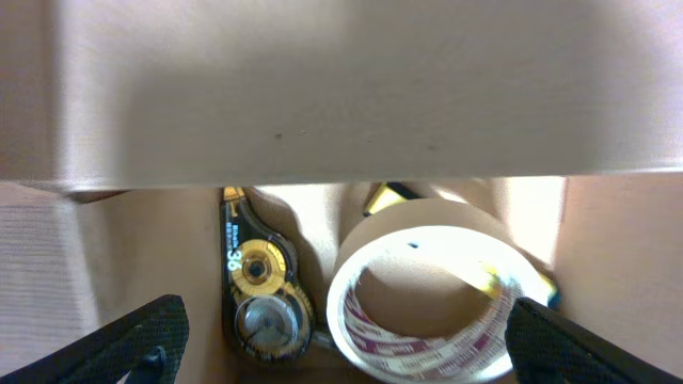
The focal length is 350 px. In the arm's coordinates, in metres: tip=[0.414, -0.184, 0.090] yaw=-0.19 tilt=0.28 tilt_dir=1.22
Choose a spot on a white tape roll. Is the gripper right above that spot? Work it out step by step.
White tape roll: at (442, 224)
Where the gripper would land: (334, 224)
Error right in the image ~ 0.042 m
Error up in the image ~ 0.013 m
Image right, in the arm's axes = (cos(yaw), sin(yaw)) = (cos(-0.19), sin(-0.19)) = (0.982, -0.189)
Image up, in the arm's axes = (-sin(yaw), cos(yaw)) = (0.189, 0.982)
Move = error right * image right + error up * image up = 0.042 * (0.982, -0.189) + 0.013 * (0.189, 0.982) = (0.044, 0.005) m
New position = tip + move = (0.414, -0.184) + (0.044, 0.005) = (0.458, -0.179) m
Distance to move = sqrt(0.044**2 + 0.005**2) = 0.044 m
Lined up (within 0.02 m)? 0.044 >= 0.02, so no
